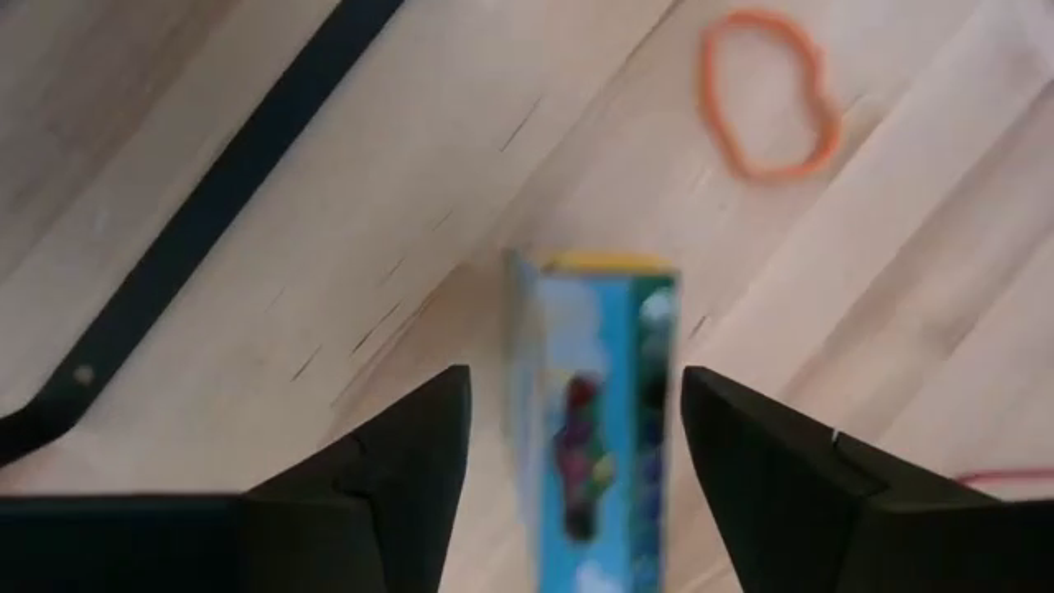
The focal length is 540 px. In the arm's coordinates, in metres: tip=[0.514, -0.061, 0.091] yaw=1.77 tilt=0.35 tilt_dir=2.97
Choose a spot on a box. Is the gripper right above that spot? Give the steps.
Box: at (595, 302)
Going straight down, the gripper lands at: (580, 394)
Gap right in the picture ≈ 0.001 m
Gap up in the picture ≈ 0.019 m
Picture right, in the arm's axes = (cos(yaw), sin(yaw)) = (cos(1.77), sin(1.77)) = (-0.198, 0.980)
Picture up, in the arm's axes = (-sin(yaw), cos(yaw)) = (-0.980, -0.198)
Move = gap right × picture right + gap up × picture up = 0.001 × (-0.198, 0.980) + 0.019 × (-0.980, -0.198) = (-0.019, -0.003) m
New position = tip + move = (0.514, -0.061) + (-0.019, -0.003) = (0.495, -0.064) m
Length of the move = √((-0.019)² + (-0.003)²) = 0.019 m
Lined up (within 0.02 m)? 0.019 < 0.02, so yes
